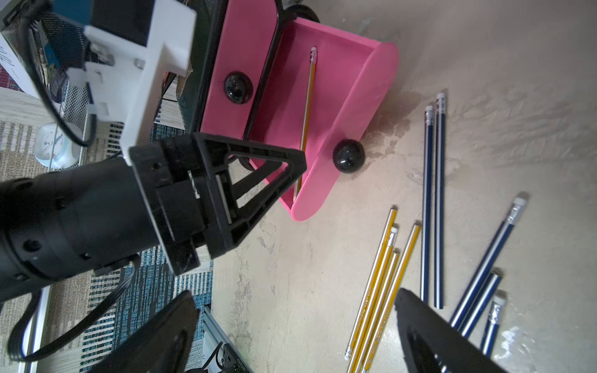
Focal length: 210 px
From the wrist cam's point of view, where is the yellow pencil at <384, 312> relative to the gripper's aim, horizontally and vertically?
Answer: Go 0.100 m to the right and 0.138 m down.
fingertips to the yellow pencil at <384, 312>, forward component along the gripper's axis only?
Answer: Still 0.089 m.
